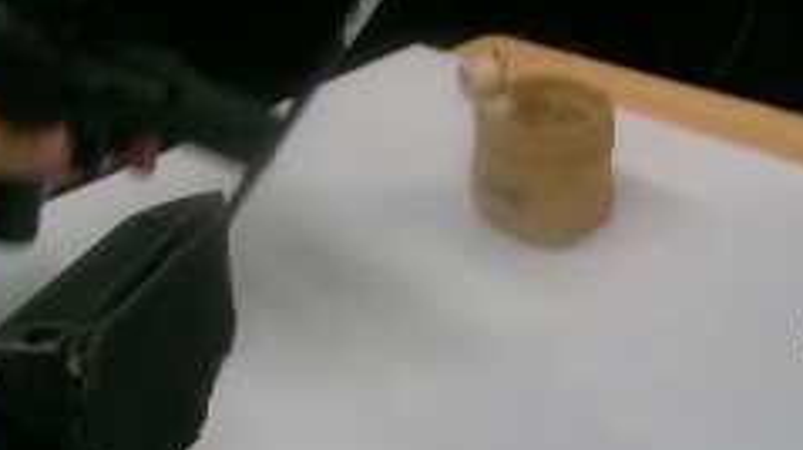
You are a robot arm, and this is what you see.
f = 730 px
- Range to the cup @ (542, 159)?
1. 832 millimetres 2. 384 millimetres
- 2.
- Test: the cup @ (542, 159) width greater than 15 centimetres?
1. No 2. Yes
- 1.
